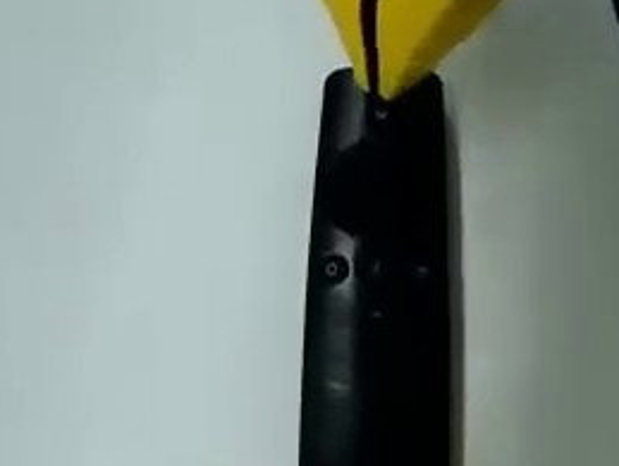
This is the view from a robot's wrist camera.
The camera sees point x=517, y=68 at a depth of 15.5cm.
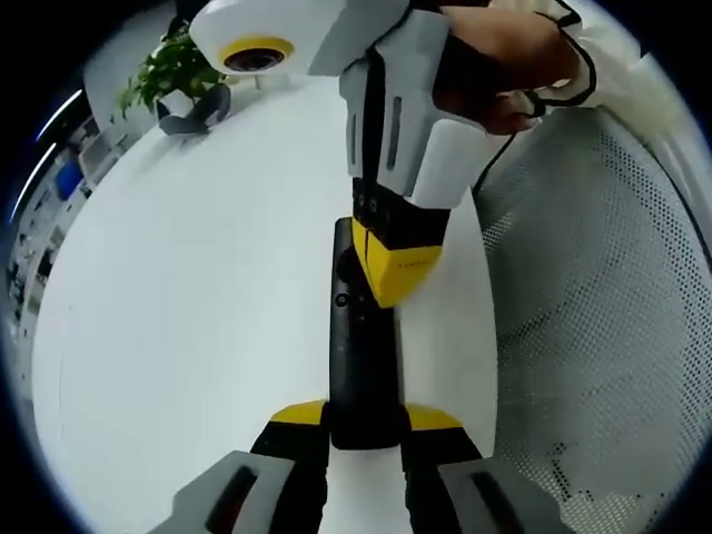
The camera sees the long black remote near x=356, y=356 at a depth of 12.2cm.
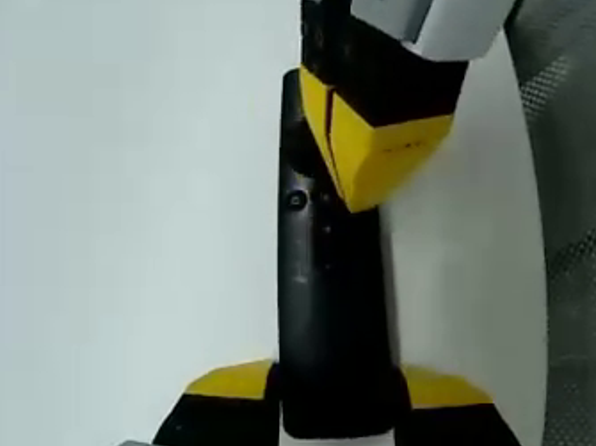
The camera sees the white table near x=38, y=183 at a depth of 16.9cm.
